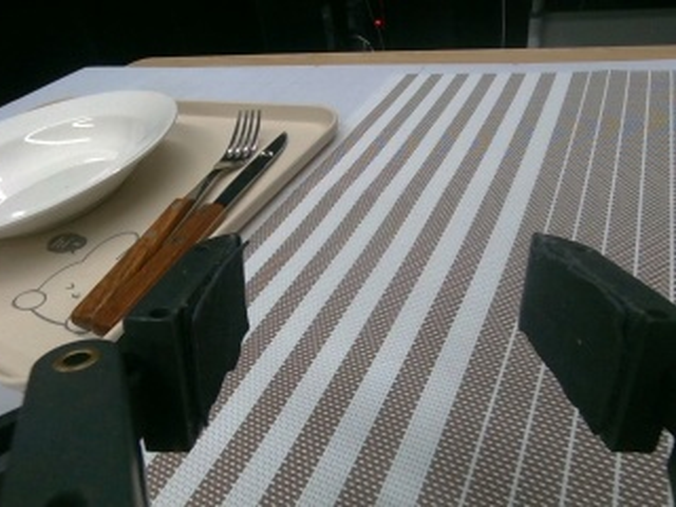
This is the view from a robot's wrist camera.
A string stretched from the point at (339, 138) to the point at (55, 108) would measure 25.2 cm.
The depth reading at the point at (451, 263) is 21.4 cm.
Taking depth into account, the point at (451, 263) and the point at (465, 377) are 6.3 cm apart.
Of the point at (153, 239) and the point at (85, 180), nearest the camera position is the point at (153, 239).
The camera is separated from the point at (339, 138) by 33.4 cm.
